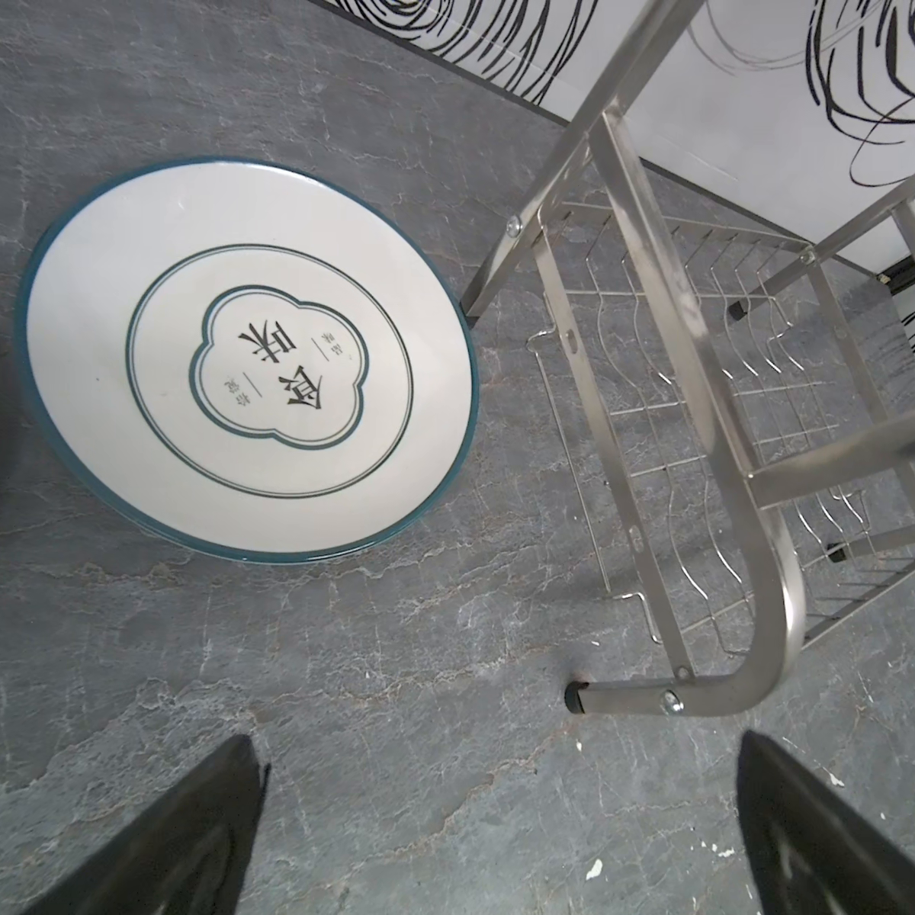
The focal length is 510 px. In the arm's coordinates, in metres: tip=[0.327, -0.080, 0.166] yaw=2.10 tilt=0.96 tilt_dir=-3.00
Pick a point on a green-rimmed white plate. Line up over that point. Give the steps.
Green-rimmed white plate: at (250, 357)
Going straight down, the gripper lands at: (324, 723)
Gap right in the picture ≈ -0.056 m
Gap up in the picture ≈ 0.156 m
Picture right, in the arm's axes = (cos(yaw), sin(yaw)) = (cos(2.10), sin(2.10)) = (-0.505, 0.863)
Picture up, in the arm's axes = (-sin(yaw), cos(yaw)) = (-0.863, -0.505)
Move = gap right * picture right + gap up * picture up = -0.056 * (-0.505, 0.863) + 0.156 * (-0.863, -0.505) = (-0.106, -0.127) m
New position = tip + move = (0.327, -0.080) + (-0.106, -0.127) = (0.221, -0.207) m
Distance to move = sqrt((-0.106)^2 + (-0.127)^2) = 0.165 m
Lined up already (within 0.02 m)? 0.165 >= 0.02, so no
